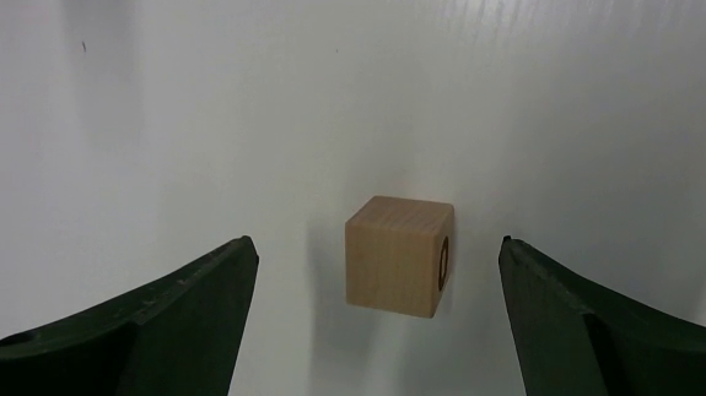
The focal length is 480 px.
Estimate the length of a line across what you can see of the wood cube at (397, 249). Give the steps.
Actual span ≈ 3.8 cm
Opposite edges: (391, 311), (402, 199)
Span in pixels = sqrt((402 - 391)^2 + (311 - 199)^2) = 113 px
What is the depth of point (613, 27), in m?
0.139
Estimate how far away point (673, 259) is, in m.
0.152
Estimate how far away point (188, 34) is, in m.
0.178
